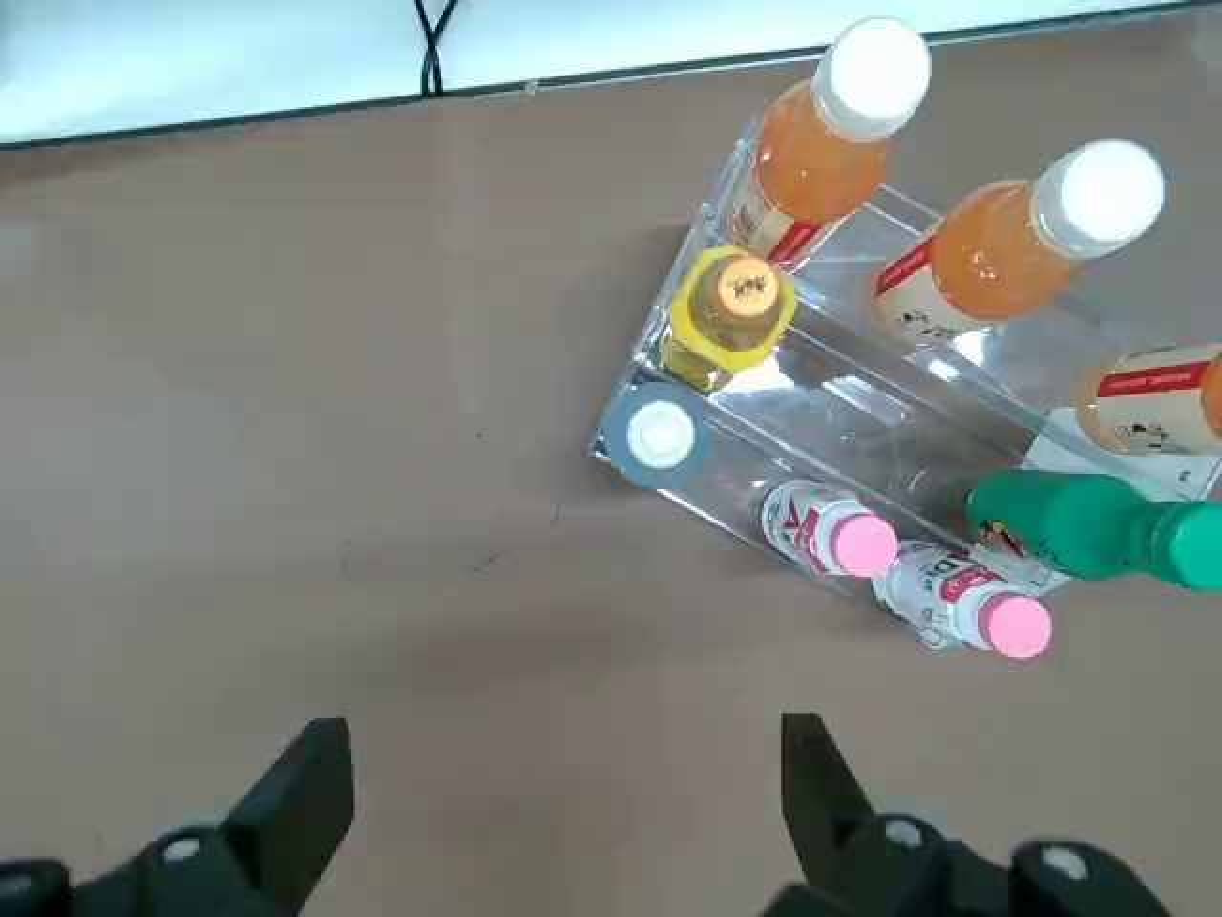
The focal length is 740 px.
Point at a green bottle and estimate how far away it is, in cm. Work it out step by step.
Location: (1083, 524)
Endpoints: (1091, 577), (1101, 476)
Size in the image = sqrt((1101 - 1091)^2 + (577 - 476)^2) = 101 px
True size ≈ 6.0 cm
Depth = focal length * true size / size in the image = 740 * 6.0 / 101 = 44.0 cm
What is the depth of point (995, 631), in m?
0.456
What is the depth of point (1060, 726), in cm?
64.7
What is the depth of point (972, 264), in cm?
33.4
